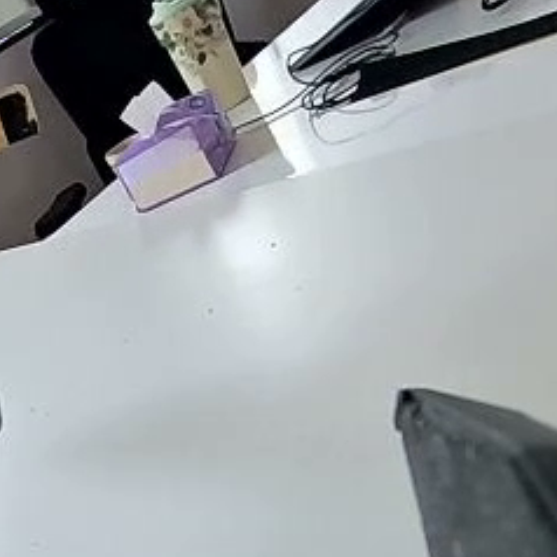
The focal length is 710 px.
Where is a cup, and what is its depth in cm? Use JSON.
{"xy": [186, 22], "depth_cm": 84.6}
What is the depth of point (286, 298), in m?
0.425
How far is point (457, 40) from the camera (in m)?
0.629
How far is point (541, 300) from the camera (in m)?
0.305
